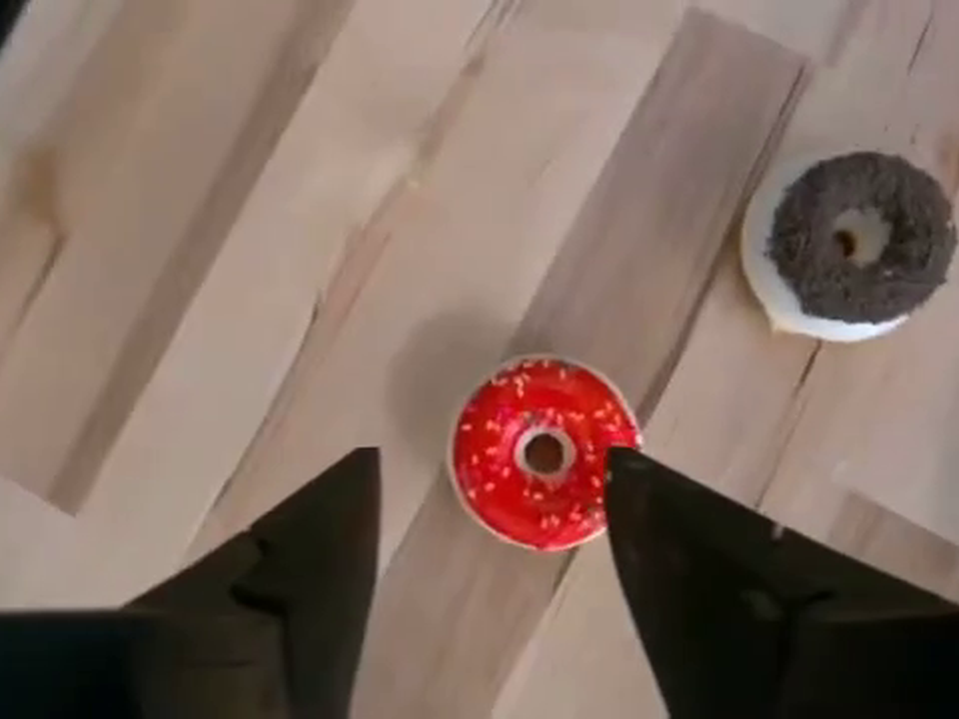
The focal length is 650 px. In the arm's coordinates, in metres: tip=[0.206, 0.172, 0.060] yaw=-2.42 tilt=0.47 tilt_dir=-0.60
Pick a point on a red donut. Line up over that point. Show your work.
Red donut: pixel (544, 454)
Spot straight below the gripper: (503, 454)
Gap right in the image ≈ 0.012 m
Gap up in the image ≈ 0.000 m
Image right, in the arm's axes = (cos(yaw), sin(yaw)) = (cos(-2.42), sin(-2.42)) = (-0.751, -0.661)
Image up, in the arm's axes = (-sin(yaw), cos(yaw)) = (0.661, -0.751)
Move = gap right * image right + gap up * image up = 0.012 * (-0.751, -0.661) + 0.000 * (0.661, -0.751) = (-0.009, -0.008) m
Target = tip + move = (0.206, 0.172) + (-0.009, -0.008) = (0.197, 0.164) m
Length of the move = sqrt((-0.009)^2 + (-0.008)^2) = 0.012 m
Already lined up (within 0.02 m)? 0.012 < 0.02, so yes
